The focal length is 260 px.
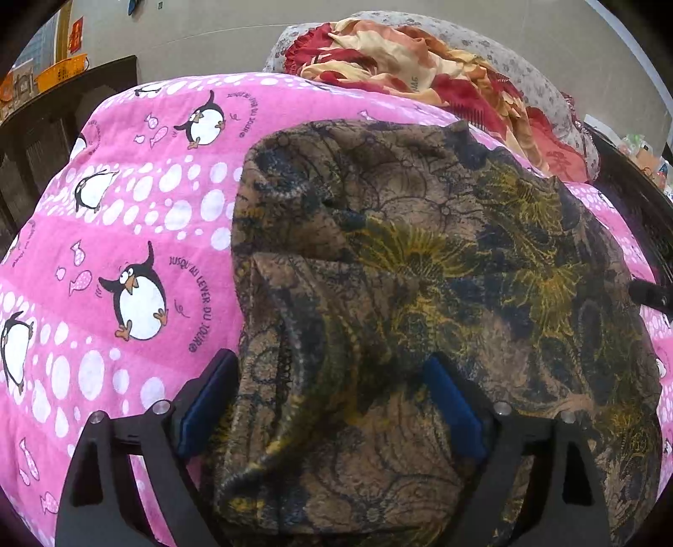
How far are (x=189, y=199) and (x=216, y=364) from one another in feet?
0.362

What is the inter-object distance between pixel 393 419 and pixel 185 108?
254 millimetres

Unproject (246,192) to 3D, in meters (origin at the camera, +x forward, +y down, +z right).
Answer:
(0.096, -0.036, -0.035)

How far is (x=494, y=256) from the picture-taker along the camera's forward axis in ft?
0.443

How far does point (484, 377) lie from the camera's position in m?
0.102

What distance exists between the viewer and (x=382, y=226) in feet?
0.426

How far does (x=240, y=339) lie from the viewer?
108 mm

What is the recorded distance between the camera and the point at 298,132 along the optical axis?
126 mm

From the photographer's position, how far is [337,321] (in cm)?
8.6

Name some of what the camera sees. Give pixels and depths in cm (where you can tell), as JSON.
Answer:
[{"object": "dark cabinet", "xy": [63, 118]}, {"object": "pink penguin blanket", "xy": [125, 210], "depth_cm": 13.2}, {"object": "brown patterned garment", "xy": [420, 294], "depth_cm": 11.9}]

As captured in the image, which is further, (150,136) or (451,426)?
(150,136)

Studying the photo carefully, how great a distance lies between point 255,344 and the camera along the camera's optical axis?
0.286 feet

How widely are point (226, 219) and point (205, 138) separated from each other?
0.072 m

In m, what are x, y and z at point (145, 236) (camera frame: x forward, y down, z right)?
(0.127, -0.028, -0.115)

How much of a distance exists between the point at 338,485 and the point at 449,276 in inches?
4.44

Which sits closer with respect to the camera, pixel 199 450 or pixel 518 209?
pixel 199 450

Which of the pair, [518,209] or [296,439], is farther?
[518,209]

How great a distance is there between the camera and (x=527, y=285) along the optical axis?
0.125m
